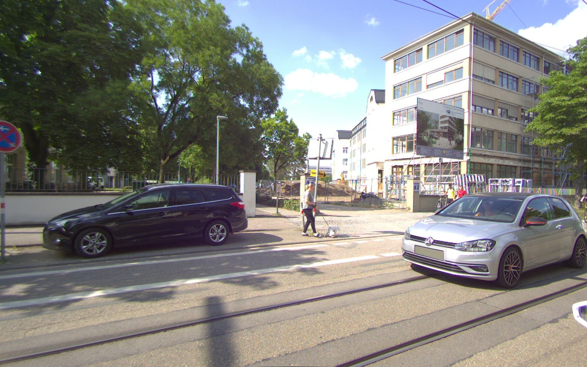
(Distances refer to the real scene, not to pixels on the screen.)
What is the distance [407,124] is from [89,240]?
1701 inches

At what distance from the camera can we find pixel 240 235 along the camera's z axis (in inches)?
345

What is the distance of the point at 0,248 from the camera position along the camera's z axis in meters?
6.48

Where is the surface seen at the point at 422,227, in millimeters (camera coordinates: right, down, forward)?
(2401, 758, 5704)

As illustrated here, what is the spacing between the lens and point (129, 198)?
6.79 meters

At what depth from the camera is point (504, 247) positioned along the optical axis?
15.3 ft

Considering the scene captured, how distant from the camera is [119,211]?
6.51m

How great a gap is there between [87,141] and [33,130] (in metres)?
4.83

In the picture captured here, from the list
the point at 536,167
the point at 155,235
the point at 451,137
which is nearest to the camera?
the point at 155,235

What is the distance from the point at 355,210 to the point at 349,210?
0.31m

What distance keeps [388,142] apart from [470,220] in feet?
142

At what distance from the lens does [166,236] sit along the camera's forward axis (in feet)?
22.9

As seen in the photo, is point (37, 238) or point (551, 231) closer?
point (551, 231)

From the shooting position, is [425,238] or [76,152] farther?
[76,152]

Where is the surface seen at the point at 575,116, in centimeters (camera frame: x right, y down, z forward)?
(1858, -443, 1997)

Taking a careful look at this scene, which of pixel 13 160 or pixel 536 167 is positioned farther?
pixel 536 167

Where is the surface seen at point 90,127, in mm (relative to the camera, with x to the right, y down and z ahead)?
(-12847, -3469, 18812)

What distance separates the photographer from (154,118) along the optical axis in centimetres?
1699

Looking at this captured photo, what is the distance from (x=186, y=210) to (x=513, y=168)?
47799mm

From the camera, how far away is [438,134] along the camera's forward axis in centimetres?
2013

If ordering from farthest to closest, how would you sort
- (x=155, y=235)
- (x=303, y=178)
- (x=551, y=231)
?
(x=303, y=178)
(x=155, y=235)
(x=551, y=231)

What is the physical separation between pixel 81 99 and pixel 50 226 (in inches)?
475

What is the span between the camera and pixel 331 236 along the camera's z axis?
30.2ft
